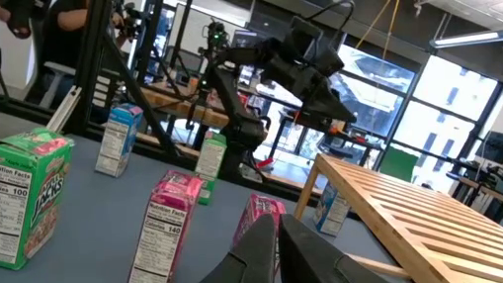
Question: If I flick the blue cereal box @ 125,117 sideways toward whichever left-or-right border of the image is farthest, does it go left or right?
Answer: right

Question: Scanning the photo from its left edge to its right, does the centre come before or after the green cereal box @ 31,156?
Answer: after

